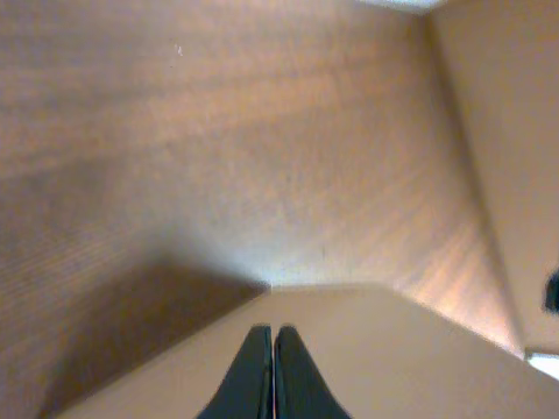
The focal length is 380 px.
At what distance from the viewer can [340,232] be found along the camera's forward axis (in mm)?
415

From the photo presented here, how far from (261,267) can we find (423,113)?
47.2 cm

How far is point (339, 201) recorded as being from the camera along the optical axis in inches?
16.73

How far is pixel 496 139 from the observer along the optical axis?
2.515 ft

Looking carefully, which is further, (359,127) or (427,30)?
(427,30)

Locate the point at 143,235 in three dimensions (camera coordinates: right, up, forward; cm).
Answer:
(-9.1, -1.8, 25.4)

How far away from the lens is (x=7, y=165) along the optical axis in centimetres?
20.6

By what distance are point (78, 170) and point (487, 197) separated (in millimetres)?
803

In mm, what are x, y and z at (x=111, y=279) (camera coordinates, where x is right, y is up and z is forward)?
(-104, -44, 234)

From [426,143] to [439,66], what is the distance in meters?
0.230

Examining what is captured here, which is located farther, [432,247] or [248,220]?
[432,247]

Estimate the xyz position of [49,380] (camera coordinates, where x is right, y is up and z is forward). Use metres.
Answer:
(-0.124, -0.092, 0.202)

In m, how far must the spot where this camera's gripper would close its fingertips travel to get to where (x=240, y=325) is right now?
0.172

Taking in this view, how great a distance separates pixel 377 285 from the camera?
451 mm

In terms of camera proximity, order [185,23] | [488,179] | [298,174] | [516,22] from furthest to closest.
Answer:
[488,179] > [516,22] > [298,174] > [185,23]

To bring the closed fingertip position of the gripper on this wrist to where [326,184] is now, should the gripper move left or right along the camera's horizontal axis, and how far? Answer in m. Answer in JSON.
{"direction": "right", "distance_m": 0.052}

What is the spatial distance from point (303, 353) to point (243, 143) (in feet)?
0.905

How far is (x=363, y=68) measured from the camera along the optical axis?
0.522 m

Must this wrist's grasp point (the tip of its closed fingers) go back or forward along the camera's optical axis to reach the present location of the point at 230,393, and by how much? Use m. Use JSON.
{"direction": "back", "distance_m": 0.034}

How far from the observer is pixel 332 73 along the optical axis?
0.462 metres

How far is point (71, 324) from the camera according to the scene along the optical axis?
21.4cm

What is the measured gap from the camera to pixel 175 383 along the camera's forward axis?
201 millimetres

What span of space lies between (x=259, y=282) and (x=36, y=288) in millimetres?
163

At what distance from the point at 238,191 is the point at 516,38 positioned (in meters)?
0.681

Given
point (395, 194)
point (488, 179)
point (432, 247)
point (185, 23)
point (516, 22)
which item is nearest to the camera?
point (185, 23)

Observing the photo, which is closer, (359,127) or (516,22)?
(359,127)

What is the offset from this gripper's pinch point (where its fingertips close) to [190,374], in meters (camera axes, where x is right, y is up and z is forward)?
(-0.049, -0.057, 0.113)
